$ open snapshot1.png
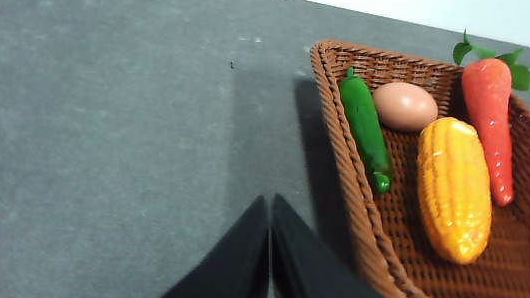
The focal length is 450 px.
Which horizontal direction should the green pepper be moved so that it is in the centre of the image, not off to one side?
left
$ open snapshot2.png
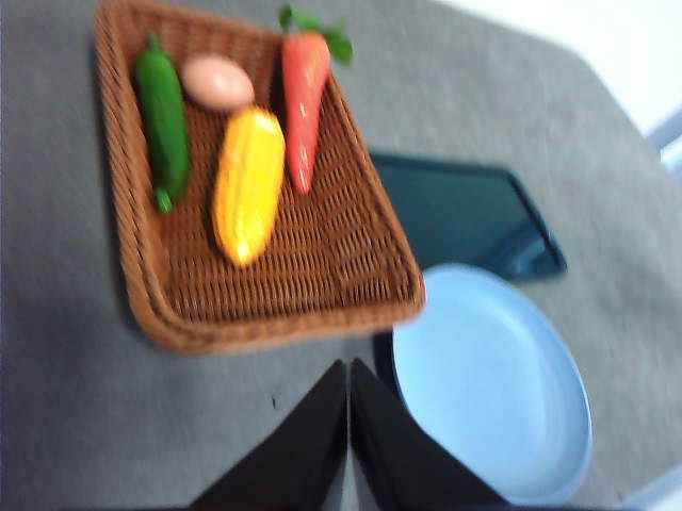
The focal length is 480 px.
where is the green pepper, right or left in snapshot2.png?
left
